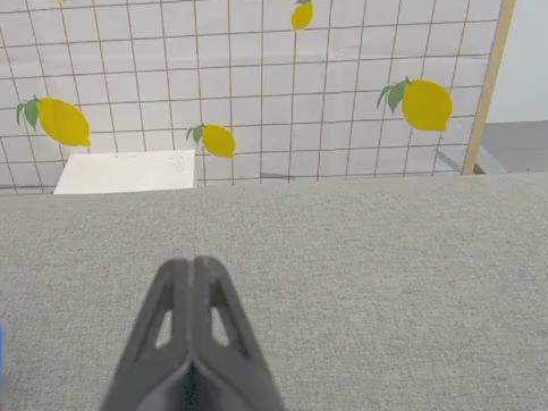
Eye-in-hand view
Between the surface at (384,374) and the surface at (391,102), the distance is 72.2 cm.
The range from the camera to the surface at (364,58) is 89.4 cm.
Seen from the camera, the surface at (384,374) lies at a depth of 27.4 cm.
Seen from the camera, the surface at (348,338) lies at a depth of 29.2 cm.
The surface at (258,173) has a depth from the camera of 97.1 cm.
